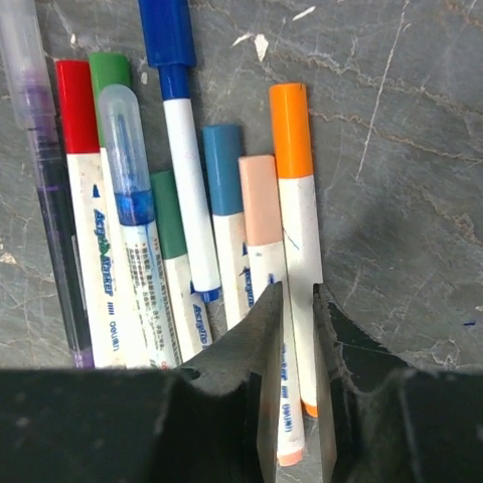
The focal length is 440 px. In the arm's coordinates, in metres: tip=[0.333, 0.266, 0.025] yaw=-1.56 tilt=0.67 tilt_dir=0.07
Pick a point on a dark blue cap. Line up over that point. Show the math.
Dark blue cap: at (161, 40)
Going straight down, the gripper lands at: (299, 285)
Offset right in the image ~ -0.043 m
Offset up in the image ~ 0.081 m
Image right, in the arm's axes = (cos(yaw), sin(yaw)) = (cos(-1.56), sin(-1.56)) = (0.011, -1.000)
Image up, in the arm's axes = (-sin(yaw), cos(yaw)) = (1.000, 0.011)
Move = offset right * image right + offset up * image up = -0.043 * (0.011, -1.000) + 0.081 * (1.000, 0.011) = (0.081, 0.044) m
New position = tip + move = (0.333, 0.266) + (0.081, 0.044) = (0.414, 0.310) m
Distance to move = sqrt(0.081**2 + 0.044**2) = 0.092 m
Lined up already (within 0.02 m)? 0.092 >= 0.02, so no
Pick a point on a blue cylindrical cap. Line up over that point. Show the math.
Blue cylindrical cap: at (223, 145)
Going straight down, the gripper lands at: (299, 285)
Offset right in the image ~ -0.025 m
Offset up in the image ~ 0.049 m
Image right, in the arm's axes = (cos(yaw), sin(yaw)) = (cos(-1.56), sin(-1.56)) = (0.011, -1.000)
Image up, in the arm's axes = (-sin(yaw), cos(yaw)) = (1.000, 0.011)
Move = offset right * image right + offset up * image up = -0.025 * (0.011, -1.000) + 0.049 * (1.000, 0.011) = (0.049, 0.026) m
New position = tip + move = (0.333, 0.266) + (0.049, 0.026) = (0.382, 0.292) m
Distance to move = sqrt(0.049**2 + 0.026**2) = 0.055 m
Lined up already (within 0.02 m)? 0.055 >= 0.02, so no
